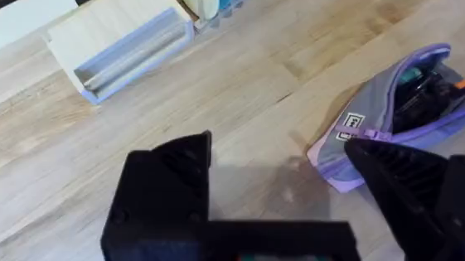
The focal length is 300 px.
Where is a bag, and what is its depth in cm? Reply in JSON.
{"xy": [385, 120], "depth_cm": 33.7}
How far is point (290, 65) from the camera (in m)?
0.46
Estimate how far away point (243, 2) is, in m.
0.49
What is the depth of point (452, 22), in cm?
47.1
